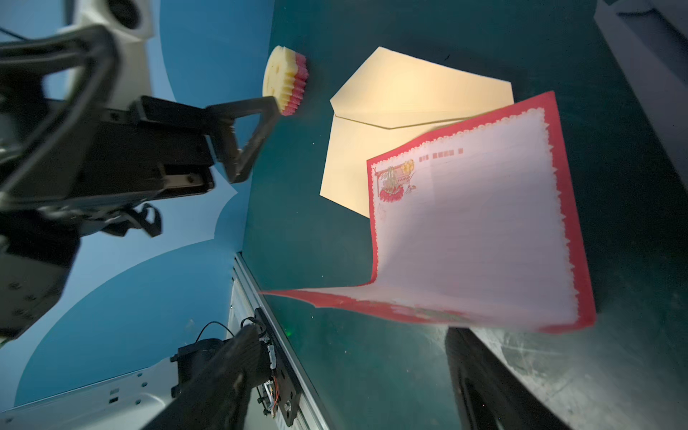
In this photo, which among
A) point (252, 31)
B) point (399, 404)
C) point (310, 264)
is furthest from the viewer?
point (252, 31)

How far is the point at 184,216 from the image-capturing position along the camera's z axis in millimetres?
557

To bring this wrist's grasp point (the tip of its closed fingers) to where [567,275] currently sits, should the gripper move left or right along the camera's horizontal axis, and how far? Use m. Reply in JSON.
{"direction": "right", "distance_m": 0.129}

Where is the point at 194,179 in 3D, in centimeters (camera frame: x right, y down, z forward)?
(-11.5, -1.6, 18.6)

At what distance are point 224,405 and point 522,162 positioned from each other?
19.4 centimetres

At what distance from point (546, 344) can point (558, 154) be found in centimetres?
10.7

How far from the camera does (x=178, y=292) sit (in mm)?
605

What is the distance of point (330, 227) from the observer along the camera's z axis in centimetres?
32.3

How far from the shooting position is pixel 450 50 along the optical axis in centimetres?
20.1

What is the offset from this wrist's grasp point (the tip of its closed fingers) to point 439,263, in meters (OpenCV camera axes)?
(0.079, -0.004, 0.105)

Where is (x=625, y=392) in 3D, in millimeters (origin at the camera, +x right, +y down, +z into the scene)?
(141, 90, 121)

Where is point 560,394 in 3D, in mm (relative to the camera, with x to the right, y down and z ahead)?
(125, 104, 140)

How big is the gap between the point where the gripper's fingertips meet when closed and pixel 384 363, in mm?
182

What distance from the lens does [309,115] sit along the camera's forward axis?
0.380 meters

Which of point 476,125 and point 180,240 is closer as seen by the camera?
point 476,125

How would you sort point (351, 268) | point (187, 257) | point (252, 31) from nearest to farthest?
1. point (351, 268)
2. point (252, 31)
3. point (187, 257)

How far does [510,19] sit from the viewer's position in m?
0.168

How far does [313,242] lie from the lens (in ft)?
1.167

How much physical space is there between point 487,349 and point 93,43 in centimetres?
17.6

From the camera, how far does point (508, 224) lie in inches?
6.44

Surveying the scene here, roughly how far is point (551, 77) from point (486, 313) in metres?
0.150

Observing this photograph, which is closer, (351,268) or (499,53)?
(499,53)

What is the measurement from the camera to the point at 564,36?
0.145m

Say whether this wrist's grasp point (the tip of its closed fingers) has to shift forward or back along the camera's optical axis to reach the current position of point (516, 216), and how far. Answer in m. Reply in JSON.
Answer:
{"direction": "forward", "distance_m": 0.065}

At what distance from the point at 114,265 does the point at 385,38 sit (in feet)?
2.171

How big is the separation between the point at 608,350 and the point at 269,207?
0.471 metres

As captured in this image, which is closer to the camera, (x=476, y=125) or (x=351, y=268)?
(x=476, y=125)
